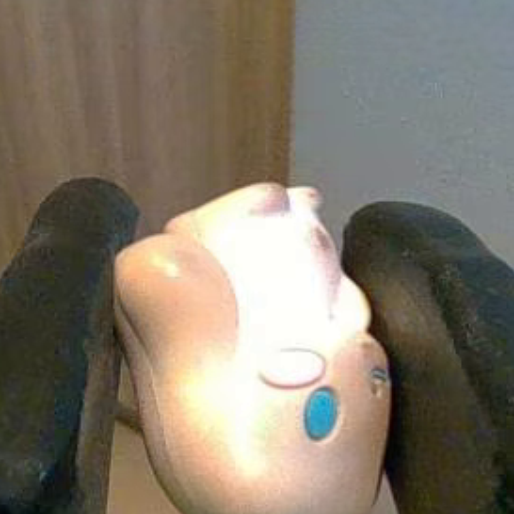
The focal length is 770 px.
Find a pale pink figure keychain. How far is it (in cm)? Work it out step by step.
Pixel: (249, 368)
Opposite edges: (143, 434), (385, 356)
Size in the image = sqrt((385 - 143)^2 + (434 - 356)^2) = 254 px
Real size ≈ 2.6 cm
Depth = focal length * real size / size in the image = 770 * 2.6 / 254 = 7.9 cm
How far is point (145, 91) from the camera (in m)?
0.688
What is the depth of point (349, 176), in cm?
39.9
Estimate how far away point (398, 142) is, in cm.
37.1
